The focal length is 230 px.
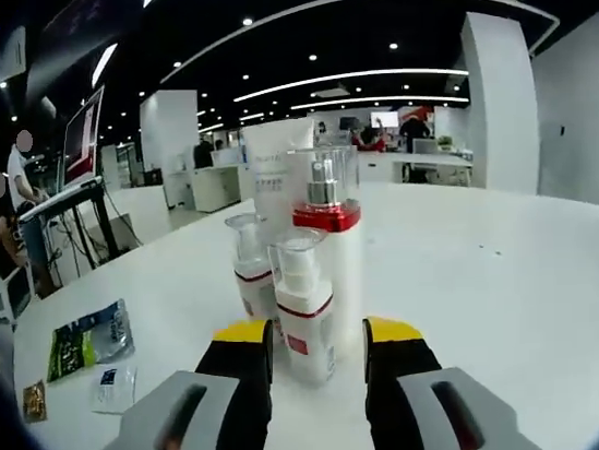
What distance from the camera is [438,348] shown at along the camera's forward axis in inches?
6.30

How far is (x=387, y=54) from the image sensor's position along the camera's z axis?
127.00 inches

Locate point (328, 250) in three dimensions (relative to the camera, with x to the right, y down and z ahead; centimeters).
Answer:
(1.7, 1.5, 13.2)

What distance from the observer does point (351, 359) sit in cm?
17.2

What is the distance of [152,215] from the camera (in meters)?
1.732

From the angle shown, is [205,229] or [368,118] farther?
[368,118]

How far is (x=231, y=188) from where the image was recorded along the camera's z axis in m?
3.815

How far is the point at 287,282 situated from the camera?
12.5 cm

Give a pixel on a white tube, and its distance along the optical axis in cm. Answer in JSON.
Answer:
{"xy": [283, 169], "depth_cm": 15.3}

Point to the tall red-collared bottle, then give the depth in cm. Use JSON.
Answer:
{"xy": [332, 251], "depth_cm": 13.2}

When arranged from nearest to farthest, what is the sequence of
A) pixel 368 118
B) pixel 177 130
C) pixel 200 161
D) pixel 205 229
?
pixel 205 229 → pixel 200 161 → pixel 177 130 → pixel 368 118

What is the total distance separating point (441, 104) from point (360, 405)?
603.4 centimetres

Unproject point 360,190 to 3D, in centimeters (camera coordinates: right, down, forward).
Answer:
(21.9, -12.4, 80.6)

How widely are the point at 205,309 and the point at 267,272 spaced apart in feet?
0.488

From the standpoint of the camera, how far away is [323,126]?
200.98 inches

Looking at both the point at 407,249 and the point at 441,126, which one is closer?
the point at 407,249

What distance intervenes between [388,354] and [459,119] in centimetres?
600.8

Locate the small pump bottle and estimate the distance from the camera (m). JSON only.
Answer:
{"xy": [302, 317], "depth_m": 0.123}

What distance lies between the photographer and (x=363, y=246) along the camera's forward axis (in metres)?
0.382

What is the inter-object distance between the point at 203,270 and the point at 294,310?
276 mm
